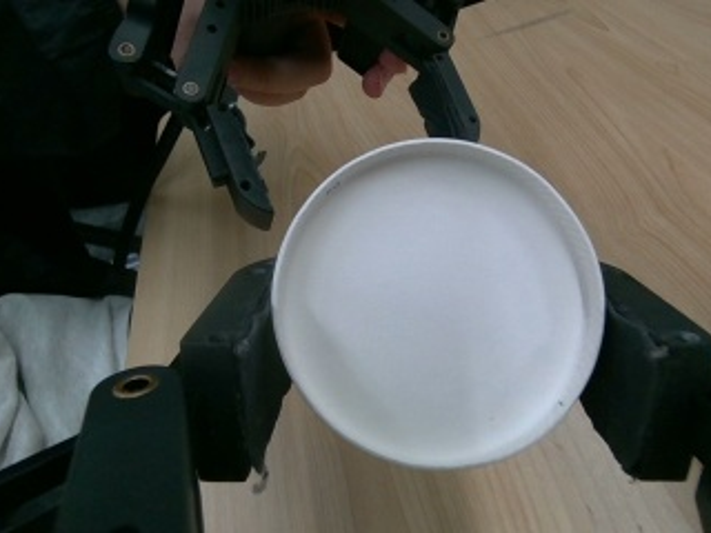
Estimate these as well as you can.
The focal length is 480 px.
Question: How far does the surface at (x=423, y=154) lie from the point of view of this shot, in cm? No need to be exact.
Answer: I'd estimate 8 cm.

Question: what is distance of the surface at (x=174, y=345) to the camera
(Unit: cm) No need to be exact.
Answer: About 29 cm from the camera.

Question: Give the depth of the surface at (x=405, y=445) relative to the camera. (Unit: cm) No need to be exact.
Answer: It's 8 cm away.

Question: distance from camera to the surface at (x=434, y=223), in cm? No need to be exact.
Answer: Roughly 8 cm.

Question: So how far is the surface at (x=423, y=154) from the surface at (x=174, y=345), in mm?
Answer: Estimated: 250 mm.

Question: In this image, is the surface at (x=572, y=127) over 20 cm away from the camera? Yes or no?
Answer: Yes.

